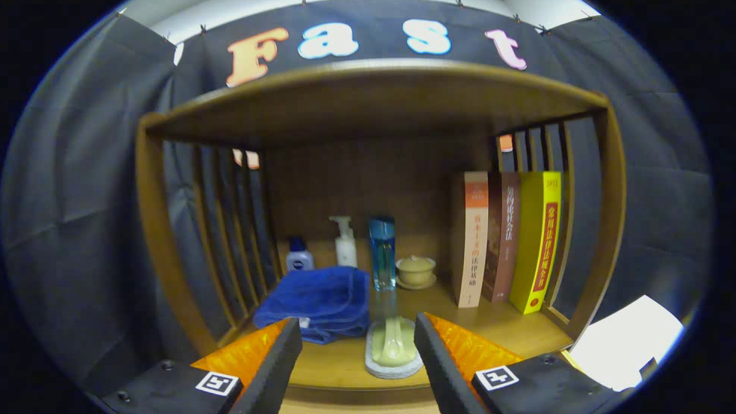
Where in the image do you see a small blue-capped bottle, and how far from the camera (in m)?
(300, 254), 0.591 m

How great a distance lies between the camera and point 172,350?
648mm

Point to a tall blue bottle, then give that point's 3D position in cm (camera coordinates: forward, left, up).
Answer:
(381, 253), at (56.2, -3.2, -12.3)

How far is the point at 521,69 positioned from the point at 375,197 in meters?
1.238

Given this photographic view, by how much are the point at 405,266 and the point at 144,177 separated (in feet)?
1.809

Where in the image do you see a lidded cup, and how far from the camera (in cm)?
(416, 271), 53.6 cm

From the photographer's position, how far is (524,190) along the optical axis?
0.397m

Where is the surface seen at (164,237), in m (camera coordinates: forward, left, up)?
(0.238, 0.264, -0.040)

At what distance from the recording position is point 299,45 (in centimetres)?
92.2

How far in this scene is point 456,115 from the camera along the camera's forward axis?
0.396 meters

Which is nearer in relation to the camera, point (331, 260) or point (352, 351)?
point (352, 351)

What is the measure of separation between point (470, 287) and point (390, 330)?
211mm

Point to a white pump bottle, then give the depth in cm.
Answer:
[346, 242], 59.5 cm

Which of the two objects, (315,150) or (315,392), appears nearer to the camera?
(315,392)

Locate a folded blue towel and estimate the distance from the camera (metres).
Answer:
(319, 301), 0.402 metres

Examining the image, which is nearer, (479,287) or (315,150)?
(479,287)

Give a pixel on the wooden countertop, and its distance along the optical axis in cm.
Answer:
(346,369), 29.1 cm

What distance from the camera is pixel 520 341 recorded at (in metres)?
0.294

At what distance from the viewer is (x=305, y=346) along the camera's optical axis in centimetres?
34.8

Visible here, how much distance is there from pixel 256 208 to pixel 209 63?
1153mm

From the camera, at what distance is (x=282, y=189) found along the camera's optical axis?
62.7 centimetres

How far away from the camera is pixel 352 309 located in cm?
39.5

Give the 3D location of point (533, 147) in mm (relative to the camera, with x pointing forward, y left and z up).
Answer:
(407, -339, 146)
